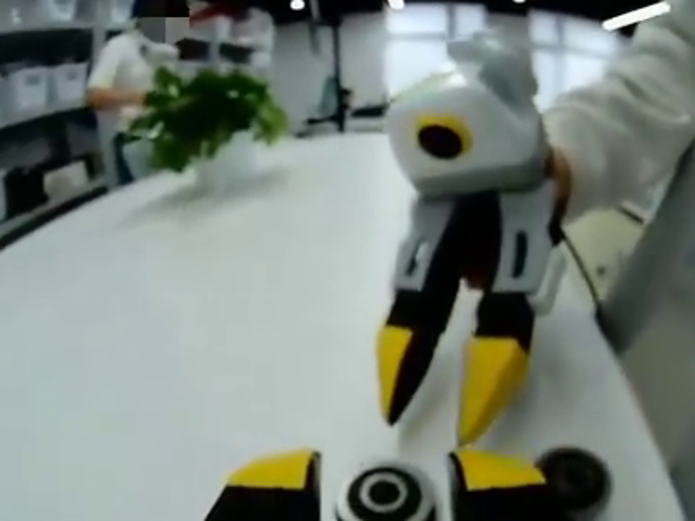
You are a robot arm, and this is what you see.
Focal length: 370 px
Compute the norm of the vector from the spot at 580,23 to the wheel near 386,504. -> Approx. 231.3 inches
Let me check the distance from the potted plant near 205,117 to the spot at 585,16. -> Approx. 223.3 inches
Find the real distance, not the image one, between the spot at 317,318 and the spot at 596,134. -> Approx. 10.1 inches
what's the real distance the spot at 408,279 to the spot at 172,119 -> Approx. 26.7 inches
